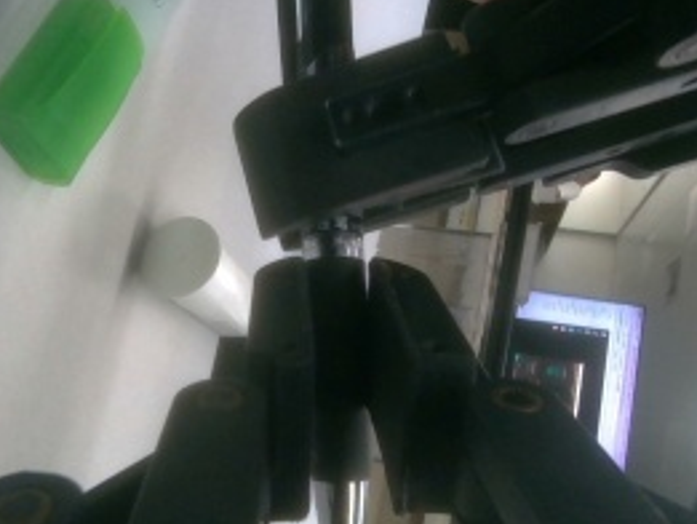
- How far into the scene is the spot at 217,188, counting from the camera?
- Somewhere near 224 mm.
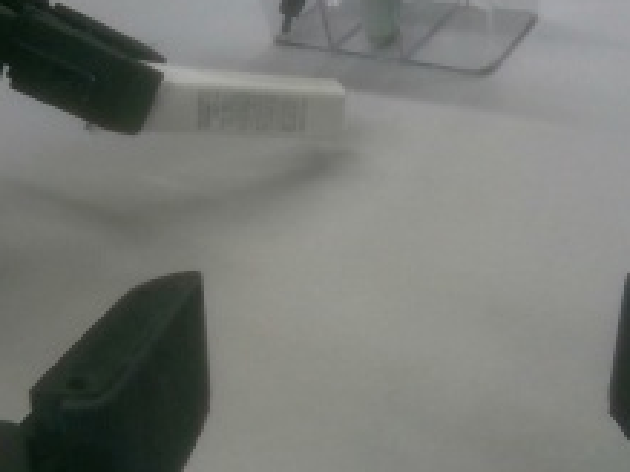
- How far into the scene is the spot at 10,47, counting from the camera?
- Somewhere near 188 mm.
